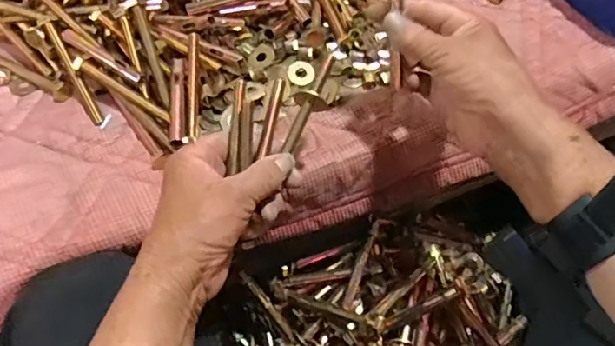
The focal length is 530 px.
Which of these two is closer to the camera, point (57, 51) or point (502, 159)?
point (502, 159)

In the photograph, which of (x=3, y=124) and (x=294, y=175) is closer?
(x=294, y=175)

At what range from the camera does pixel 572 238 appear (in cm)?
32.5

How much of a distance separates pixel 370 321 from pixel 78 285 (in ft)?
0.801

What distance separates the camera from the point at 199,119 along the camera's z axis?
450mm

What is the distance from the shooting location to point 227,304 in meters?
0.620

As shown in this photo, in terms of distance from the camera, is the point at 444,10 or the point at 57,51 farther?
the point at 57,51

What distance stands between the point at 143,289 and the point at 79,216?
128 mm

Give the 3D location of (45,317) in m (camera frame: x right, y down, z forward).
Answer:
(-0.181, 0.100, 0.362)

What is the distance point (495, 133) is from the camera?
0.342 m

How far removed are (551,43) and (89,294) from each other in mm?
468

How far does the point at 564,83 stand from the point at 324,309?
0.308 m

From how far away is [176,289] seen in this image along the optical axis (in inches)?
12.16

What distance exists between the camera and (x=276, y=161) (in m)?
0.367

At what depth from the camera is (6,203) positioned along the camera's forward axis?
0.404m

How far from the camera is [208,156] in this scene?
36.0 centimetres

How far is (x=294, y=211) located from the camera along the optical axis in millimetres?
457

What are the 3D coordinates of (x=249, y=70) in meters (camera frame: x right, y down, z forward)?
(-0.052, -0.092, 0.476)

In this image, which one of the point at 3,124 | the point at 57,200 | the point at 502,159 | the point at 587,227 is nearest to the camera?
the point at 587,227

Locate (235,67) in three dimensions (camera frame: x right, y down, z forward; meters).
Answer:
(-0.065, -0.096, 0.475)

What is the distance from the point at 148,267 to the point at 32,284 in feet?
0.370

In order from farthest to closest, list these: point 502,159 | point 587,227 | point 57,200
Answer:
point 57,200
point 502,159
point 587,227

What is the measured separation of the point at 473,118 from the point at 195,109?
23.0 centimetres
